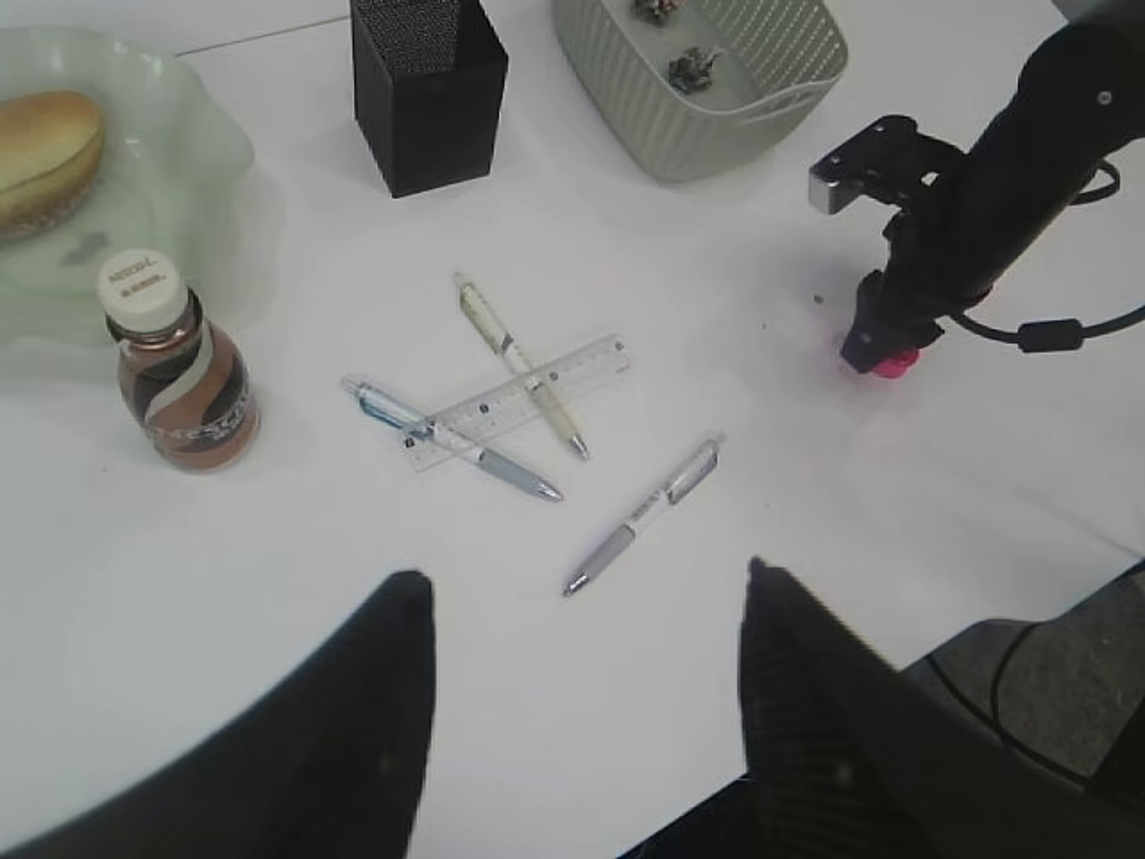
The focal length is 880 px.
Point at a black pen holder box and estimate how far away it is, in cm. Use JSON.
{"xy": [412, 106], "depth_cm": 51.4}
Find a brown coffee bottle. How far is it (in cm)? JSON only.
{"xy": [185, 383], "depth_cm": 40.6}
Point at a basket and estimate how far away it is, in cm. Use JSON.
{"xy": [784, 49], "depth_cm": 65.1}
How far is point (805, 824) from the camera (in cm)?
9.4
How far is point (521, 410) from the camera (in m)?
0.544
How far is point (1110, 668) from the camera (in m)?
1.401
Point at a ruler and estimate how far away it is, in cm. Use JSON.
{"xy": [487, 416], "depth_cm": 53.8}
